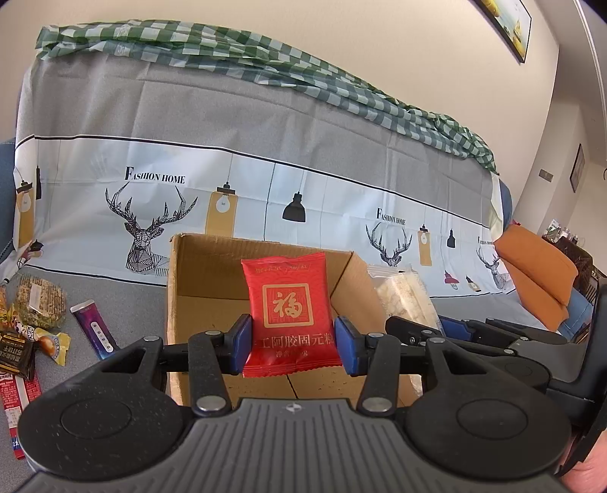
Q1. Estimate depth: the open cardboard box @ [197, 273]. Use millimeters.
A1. 369 millimeters

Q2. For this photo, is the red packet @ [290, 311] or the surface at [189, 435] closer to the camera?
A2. the surface at [189, 435]

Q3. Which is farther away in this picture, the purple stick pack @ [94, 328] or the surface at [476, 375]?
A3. the purple stick pack @ [94, 328]

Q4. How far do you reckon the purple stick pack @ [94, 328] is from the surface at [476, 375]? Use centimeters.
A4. 38.6 centimeters

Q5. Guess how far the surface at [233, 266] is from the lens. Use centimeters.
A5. 38.2 centimeters

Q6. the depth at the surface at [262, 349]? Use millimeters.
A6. 144 millimeters

